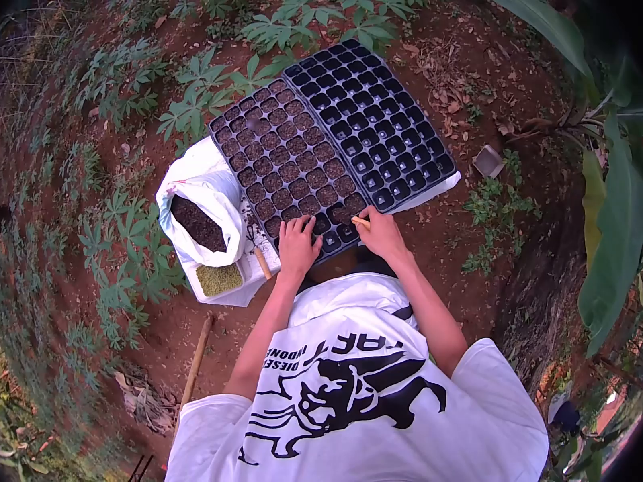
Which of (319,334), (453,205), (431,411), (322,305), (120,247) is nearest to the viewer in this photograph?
(431,411)

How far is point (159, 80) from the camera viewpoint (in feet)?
4.178

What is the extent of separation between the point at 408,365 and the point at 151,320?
1.869 m

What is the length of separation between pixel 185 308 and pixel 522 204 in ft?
6.643

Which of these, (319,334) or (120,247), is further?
(120,247)

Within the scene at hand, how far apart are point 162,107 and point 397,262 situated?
6.053ft

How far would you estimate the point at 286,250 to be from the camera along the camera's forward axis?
524 millimetres

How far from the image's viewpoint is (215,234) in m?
0.591

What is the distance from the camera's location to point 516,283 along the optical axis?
133.0 cm

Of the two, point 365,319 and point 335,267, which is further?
point 335,267

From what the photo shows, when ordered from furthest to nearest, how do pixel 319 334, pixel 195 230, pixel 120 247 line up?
pixel 120 247 > pixel 195 230 > pixel 319 334

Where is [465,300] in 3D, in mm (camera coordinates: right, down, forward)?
(1055, 423, 1540)

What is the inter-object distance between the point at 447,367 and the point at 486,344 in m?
0.124

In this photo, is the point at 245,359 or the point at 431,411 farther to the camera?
the point at 245,359

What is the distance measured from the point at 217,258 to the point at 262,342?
25.1 cm

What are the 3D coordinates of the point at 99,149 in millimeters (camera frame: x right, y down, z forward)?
(-1868, -816, 1348)

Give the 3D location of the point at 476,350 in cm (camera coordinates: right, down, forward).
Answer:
(22.5, 15.3, 27.5)

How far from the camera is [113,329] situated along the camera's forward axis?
1.078 metres

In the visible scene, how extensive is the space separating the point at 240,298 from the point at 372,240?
0.529m

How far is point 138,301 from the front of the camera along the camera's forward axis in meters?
1.334

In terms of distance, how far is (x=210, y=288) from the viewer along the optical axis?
0.674 m

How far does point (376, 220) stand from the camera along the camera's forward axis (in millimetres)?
482

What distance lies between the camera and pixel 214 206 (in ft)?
1.787
